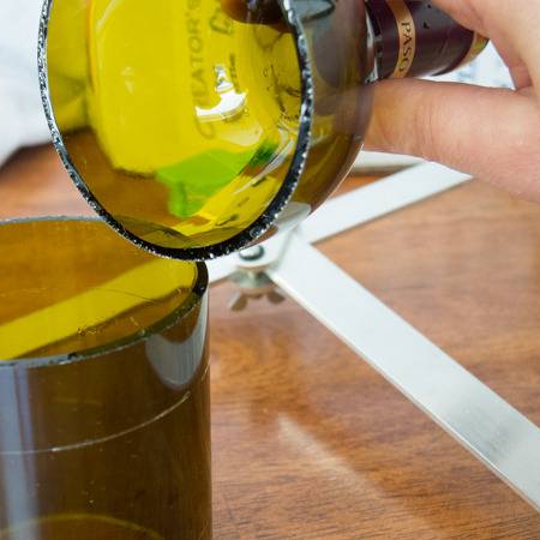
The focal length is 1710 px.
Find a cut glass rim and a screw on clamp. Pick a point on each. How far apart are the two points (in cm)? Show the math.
Cut glass rim: pixel (15, 363), depth ≈ 35.3 cm
Screw on clamp: pixel (253, 289), depth ≈ 53.5 cm
Gap in the image plane ≈ 5.7 cm
Depth gap = 53.5 - 35.3 = 18.2 cm
Total distance = √(gap in the image plane² + depth gap²) = √(5.7² + 18.2²) = 19.1 cm
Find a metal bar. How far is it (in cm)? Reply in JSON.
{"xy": [379, 199], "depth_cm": 59.2}
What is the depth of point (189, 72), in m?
0.445
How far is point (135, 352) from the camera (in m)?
0.359
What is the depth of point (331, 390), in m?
0.488
